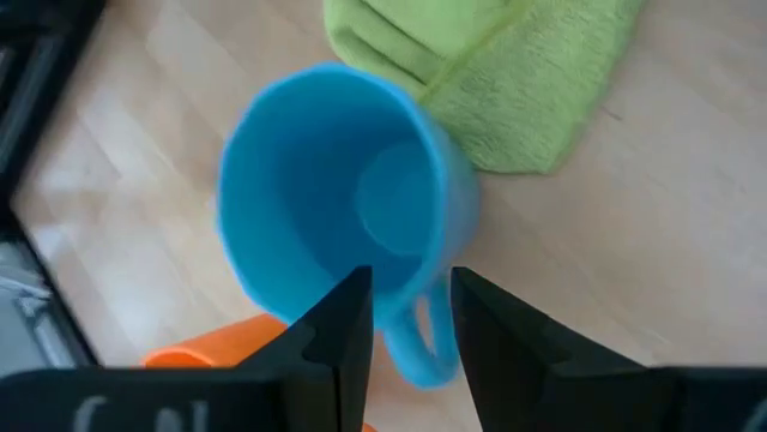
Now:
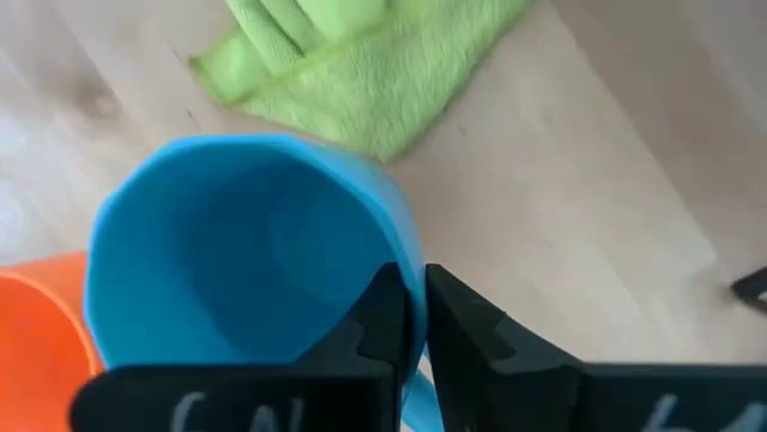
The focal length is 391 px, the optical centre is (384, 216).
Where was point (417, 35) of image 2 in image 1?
[554, 21]
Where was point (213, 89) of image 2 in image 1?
hidden
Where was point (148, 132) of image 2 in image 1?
hidden
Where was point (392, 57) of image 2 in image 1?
[528, 52]
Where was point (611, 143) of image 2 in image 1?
out of view
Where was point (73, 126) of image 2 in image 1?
hidden
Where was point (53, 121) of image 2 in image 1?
[205, 205]
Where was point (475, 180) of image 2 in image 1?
[662, 177]
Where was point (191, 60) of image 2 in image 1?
hidden
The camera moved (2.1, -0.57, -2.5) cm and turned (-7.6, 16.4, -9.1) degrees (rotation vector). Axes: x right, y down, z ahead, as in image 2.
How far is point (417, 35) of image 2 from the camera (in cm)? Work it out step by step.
Match in image 1: (554, 21)
Lens distortion: small
Corrected for the turn = (554, 21) rotated by (7.6, -16.4, 9.1) degrees = (471, -6)
Disparity in x = 471 - 417 = 54 px
Pixels from centre = 471 - 384 = 87 px
Depth = (focal length * move right - pixels from centre * move ahead) / disparity = (391 * 2.1 - 87 * (-2.5)) / 54 = (821.1 - (-217.5)) / 54 = 1038.6 / 54 = 19.2 cm
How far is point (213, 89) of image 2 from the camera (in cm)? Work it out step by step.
Match in image 1: hidden, so can't triangulate
Estimated depth: about 23.2 cm
